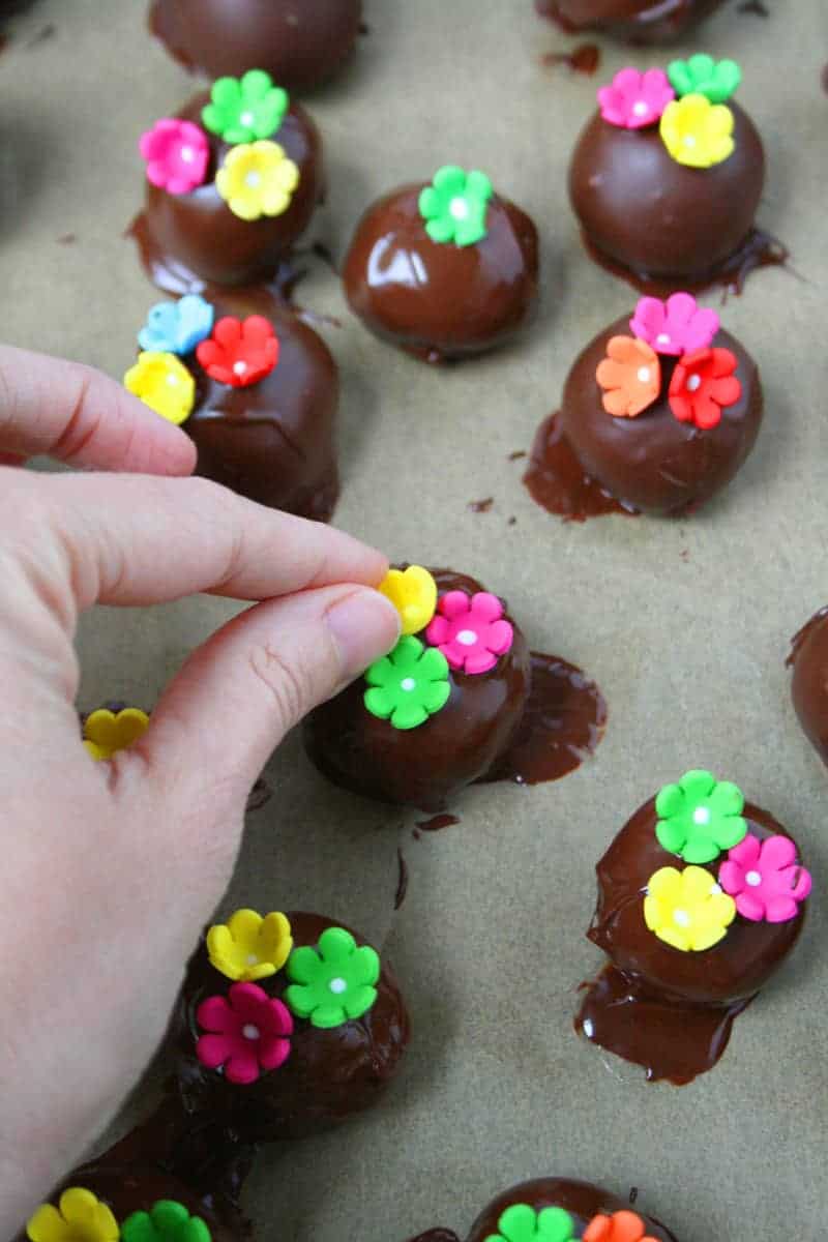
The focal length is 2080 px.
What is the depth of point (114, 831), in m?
0.23
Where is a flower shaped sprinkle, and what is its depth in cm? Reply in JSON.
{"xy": [243, 1033], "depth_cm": 28.3}
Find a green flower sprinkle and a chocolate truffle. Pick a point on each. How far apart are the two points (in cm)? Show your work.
Green flower sprinkle: at (331, 979), depth ~ 28.5 cm
Chocolate truffle: at (690, 924), depth ~ 28.5 cm
Difference in the image plane ~ 5.0 cm
Depth difference = 28.5 - 28.5 = 0.0 cm
Straight-line distance = sqrt(difference in the image plane**2 + depth difference**2) = sqrt(5.0**2 + 0.0**2) = 5.0 cm
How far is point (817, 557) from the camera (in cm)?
32.8
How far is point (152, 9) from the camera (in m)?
0.39
